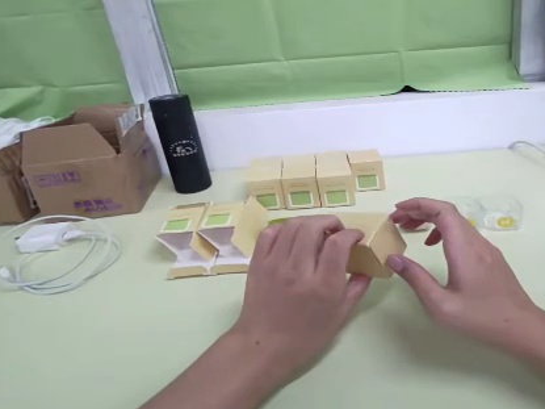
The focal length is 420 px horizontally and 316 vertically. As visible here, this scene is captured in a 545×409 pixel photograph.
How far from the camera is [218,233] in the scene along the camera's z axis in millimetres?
596

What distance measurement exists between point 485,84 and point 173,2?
658mm

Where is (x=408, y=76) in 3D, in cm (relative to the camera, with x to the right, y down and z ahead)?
(27.8, -33.5, 79.1)

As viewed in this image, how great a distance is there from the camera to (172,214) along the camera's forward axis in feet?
2.07

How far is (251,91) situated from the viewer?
843mm

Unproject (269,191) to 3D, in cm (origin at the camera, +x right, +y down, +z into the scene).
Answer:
(-0.4, -2.8, 66.4)

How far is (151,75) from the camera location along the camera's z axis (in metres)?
0.80

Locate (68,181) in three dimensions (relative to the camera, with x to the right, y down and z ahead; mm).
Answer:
(-312, -52, 690)

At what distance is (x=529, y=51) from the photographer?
71.6 cm

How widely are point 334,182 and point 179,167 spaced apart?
0.29 meters

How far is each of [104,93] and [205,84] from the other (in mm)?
208

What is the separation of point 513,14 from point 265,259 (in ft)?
2.56

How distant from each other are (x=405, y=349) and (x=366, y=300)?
72 mm

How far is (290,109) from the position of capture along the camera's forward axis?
80.4 cm

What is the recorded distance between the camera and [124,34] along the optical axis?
0.74 m

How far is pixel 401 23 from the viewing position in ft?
2.40

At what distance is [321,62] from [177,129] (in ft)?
1.13

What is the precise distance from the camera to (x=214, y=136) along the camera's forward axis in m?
0.82
